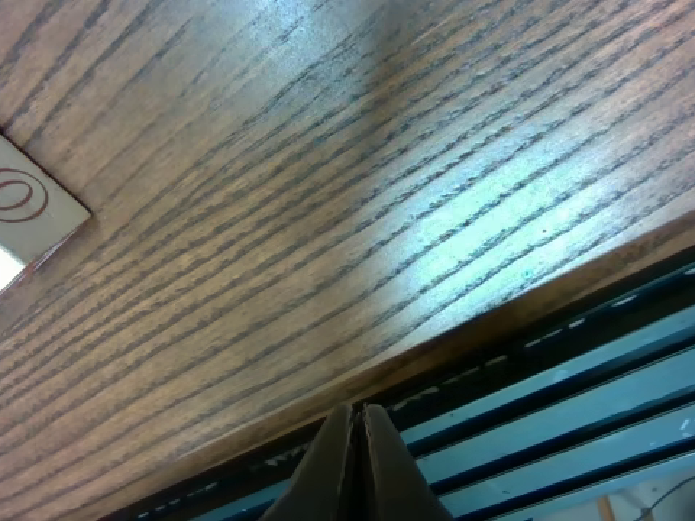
distance camera to the spot at pixel column 335, row 463: 0.068 m
range to the spot at pixel column 32, row 465: 0.188 m
the spot at pixel column 504, row 404 range from camera: 0.134 m
the spot at pixel column 271, row 106 observed depth: 0.114 m
